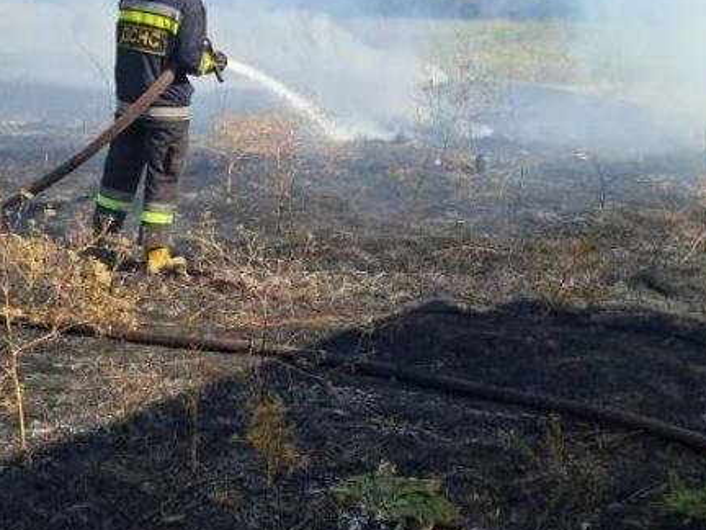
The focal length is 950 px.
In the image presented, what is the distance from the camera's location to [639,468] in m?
3.24

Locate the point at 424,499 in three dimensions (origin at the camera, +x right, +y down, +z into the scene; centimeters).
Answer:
(22, 73, 292)

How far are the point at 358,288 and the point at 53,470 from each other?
7.41ft

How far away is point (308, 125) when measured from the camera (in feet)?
34.2

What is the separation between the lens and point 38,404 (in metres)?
3.52

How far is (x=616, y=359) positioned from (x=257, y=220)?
2.93m

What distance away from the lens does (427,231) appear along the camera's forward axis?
20.4ft

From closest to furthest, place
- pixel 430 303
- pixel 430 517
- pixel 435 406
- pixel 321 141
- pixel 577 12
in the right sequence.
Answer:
pixel 430 517 < pixel 435 406 < pixel 430 303 < pixel 321 141 < pixel 577 12

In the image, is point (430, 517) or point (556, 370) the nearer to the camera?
point (430, 517)

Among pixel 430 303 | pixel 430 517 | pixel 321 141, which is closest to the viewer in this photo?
pixel 430 517

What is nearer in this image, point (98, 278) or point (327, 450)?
point (327, 450)

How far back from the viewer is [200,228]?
615 cm

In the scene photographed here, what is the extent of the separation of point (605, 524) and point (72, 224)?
166 inches

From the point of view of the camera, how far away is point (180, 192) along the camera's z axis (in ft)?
23.2

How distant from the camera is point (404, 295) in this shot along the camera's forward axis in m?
4.98

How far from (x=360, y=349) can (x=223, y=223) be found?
244cm

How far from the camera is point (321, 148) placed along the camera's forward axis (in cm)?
889

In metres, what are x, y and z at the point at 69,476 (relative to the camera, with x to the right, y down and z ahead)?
(-0.93, 0.69, 3.06)

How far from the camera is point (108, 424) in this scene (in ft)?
11.1

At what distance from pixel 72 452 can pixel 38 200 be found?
3878 millimetres

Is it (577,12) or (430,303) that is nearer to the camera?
(430,303)

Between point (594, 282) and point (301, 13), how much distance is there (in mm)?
15427

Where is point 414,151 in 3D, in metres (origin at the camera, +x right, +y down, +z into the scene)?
(0.58, -1.08, 9.00)
